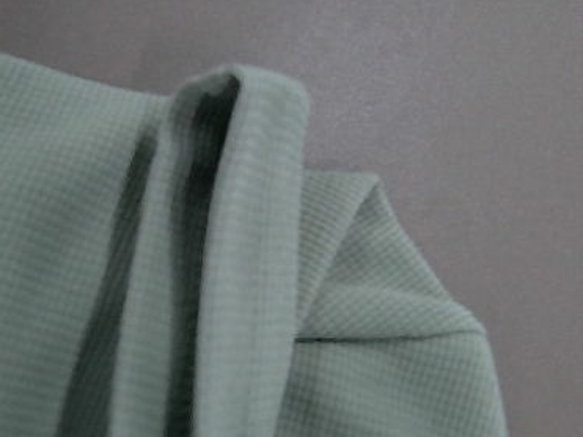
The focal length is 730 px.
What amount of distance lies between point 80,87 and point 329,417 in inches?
3.88

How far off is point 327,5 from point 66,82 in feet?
0.250

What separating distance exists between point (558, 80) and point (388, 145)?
0.212 ft

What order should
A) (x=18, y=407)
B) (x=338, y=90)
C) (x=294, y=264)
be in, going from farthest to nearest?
1. (x=338, y=90)
2. (x=294, y=264)
3. (x=18, y=407)

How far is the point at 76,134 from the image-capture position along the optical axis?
16.9cm

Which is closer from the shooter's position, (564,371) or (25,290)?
(25,290)

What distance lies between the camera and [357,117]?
19.9cm

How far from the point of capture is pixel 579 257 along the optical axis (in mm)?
213

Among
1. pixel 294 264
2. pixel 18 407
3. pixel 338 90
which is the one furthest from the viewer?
pixel 338 90

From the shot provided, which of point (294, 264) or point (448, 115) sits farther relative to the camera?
point (448, 115)

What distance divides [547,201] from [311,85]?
7.6 cm

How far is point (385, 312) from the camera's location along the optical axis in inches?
7.22

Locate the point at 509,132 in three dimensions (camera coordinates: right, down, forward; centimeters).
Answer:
(6.2, -2.4, 21.6)

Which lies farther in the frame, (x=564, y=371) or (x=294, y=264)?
(x=564, y=371)

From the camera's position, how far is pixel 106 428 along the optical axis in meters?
0.150

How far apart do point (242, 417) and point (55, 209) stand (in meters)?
0.063

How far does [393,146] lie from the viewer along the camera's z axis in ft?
0.657

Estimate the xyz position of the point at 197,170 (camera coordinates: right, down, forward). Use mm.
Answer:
(-22, -11, 170)

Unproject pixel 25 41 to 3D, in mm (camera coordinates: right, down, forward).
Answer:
(-63, -42, 173)

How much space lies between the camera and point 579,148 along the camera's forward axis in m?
0.224

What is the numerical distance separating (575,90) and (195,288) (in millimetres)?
137

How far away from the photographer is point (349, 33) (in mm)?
207

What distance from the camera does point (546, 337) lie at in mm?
201
